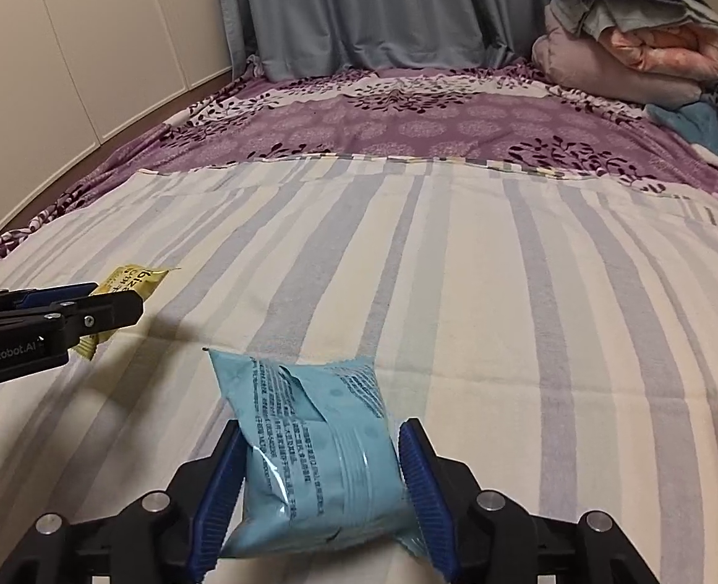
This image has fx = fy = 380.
(1) Find the distance between the surface at (269, 111) and the surface at (226, 506).
Solution: 1.063m
(2) How far back from the lens is the surface at (158, 542)?
Solution: 0.057m
(3) In this photo, does the surface at (209, 468) lie less than 0.037m from the point the shot was taken from? True or false?
Solution: false
(4) What's the distance to the surface at (269, 111) from the camera position?
Solution: 0.958m
(5) Does the surface at (226, 506) lie beyond 0.1m of the camera? True or false?
Solution: false
(6) Estimate the camera's range to the surface at (193, 485).
Solution: 0.075m
(7) The surface at (195, 109) is less than 2m from camera, true? True or false?
Solution: true
